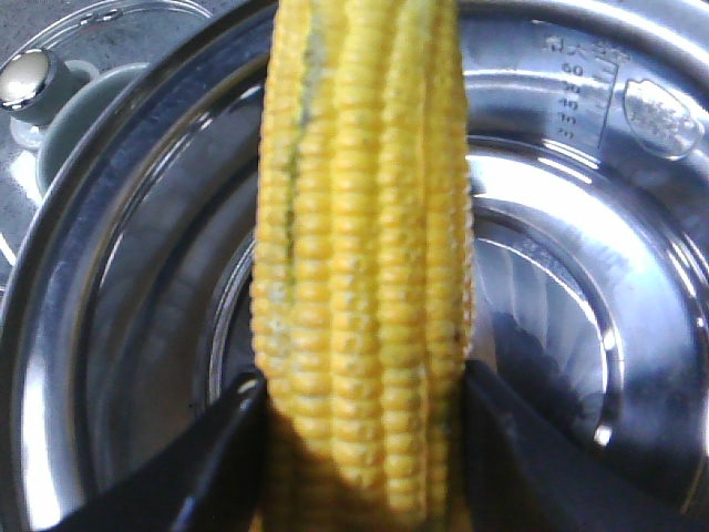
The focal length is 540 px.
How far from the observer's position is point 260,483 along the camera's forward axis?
94 mm

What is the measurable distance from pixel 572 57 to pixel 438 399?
0.437 ft

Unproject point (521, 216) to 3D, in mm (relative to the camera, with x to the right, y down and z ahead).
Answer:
(63, -15, 212)

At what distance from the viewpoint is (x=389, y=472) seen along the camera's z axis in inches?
3.47

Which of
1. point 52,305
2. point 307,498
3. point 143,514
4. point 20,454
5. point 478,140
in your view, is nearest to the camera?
point 143,514

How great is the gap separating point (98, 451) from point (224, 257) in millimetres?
78

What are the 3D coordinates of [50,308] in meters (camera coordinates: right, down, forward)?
(-0.096, 0.017, 0.171)

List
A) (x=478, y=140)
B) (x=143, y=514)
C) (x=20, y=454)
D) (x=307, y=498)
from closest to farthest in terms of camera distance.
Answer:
(x=143, y=514)
(x=307, y=498)
(x=20, y=454)
(x=478, y=140)

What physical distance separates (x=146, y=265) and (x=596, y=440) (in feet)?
0.548

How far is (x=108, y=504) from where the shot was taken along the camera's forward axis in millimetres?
69

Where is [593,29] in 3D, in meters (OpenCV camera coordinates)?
(0.071, -0.069, 0.167)

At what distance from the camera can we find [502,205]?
21.5 centimetres

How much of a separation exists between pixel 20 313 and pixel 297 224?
4.73 inches

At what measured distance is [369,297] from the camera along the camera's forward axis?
0.088 m

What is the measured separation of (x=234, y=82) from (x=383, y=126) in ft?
0.390

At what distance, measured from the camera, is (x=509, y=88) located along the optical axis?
19.5cm

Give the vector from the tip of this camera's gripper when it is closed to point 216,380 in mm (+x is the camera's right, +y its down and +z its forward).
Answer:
(-54, 15, 86)

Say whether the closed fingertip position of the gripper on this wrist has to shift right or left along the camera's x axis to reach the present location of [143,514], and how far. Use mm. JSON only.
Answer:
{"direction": "left", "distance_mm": 27}

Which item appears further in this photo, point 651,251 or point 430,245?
point 651,251

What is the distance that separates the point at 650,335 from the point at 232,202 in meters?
0.153

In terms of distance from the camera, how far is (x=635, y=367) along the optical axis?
0.180 meters

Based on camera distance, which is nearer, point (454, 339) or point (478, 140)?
point (454, 339)

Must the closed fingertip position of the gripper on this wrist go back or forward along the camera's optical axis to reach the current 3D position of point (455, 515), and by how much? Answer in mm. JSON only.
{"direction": "back", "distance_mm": 20}

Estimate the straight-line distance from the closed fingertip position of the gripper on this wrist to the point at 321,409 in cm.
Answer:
3.0

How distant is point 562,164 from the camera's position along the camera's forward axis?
0.662 feet

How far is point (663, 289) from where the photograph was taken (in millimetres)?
177
